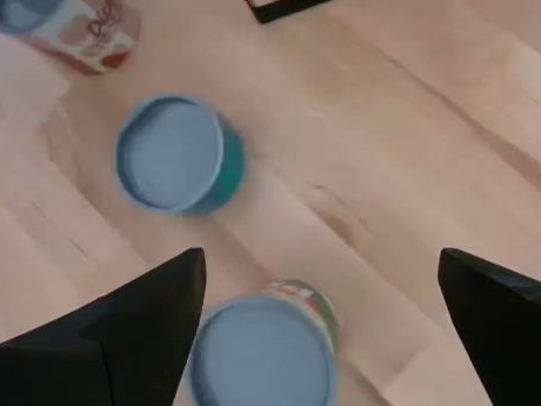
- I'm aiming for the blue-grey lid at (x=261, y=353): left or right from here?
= left
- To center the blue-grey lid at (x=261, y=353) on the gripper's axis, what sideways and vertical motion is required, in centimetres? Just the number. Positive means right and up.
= -2.4, -6.2
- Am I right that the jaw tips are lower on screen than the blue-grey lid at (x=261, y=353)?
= no
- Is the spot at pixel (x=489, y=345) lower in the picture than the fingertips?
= yes
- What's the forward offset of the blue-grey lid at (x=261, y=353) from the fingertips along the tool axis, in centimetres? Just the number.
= 3.1
